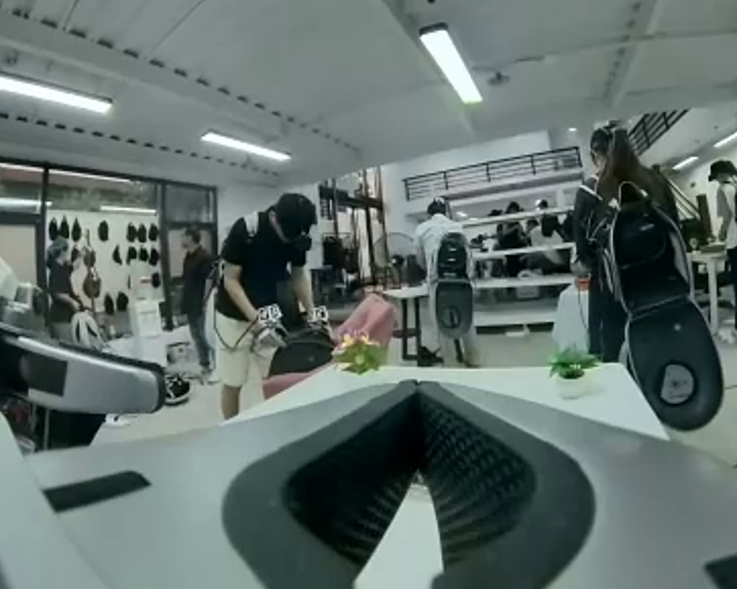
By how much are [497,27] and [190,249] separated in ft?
12.508

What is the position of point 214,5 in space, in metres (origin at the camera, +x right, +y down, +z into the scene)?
(-1.165, -1.899, 1.481)

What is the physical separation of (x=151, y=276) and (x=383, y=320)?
4.024 meters

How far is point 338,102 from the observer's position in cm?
312.8

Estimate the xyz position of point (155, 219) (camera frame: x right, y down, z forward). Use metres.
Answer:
(-3.295, -1.021, 4.267)

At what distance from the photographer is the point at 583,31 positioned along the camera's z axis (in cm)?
163.1

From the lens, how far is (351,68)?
2429 mm

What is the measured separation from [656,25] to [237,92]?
3.959 meters

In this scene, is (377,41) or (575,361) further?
(377,41)

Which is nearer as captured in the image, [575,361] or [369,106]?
[575,361]

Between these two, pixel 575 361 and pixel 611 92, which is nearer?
pixel 575 361

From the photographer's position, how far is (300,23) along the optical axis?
5.835 ft

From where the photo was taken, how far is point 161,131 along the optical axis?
3352mm

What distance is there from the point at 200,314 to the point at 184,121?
7.610ft

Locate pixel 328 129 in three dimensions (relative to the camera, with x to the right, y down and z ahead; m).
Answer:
(-0.600, -2.223, 3.835)

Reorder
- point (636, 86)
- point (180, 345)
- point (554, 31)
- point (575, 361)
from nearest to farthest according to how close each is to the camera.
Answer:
point (575, 361)
point (554, 31)
point (636, 86)
point (180, 345)

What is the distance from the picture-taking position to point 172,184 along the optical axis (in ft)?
14.442

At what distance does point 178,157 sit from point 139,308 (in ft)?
7.782

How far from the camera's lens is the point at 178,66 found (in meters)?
2.114

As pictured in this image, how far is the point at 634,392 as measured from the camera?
1.473ft

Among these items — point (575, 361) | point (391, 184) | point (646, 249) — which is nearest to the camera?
point (575, 361)

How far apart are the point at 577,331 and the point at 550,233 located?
1.534 metres

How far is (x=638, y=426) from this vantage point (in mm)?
361
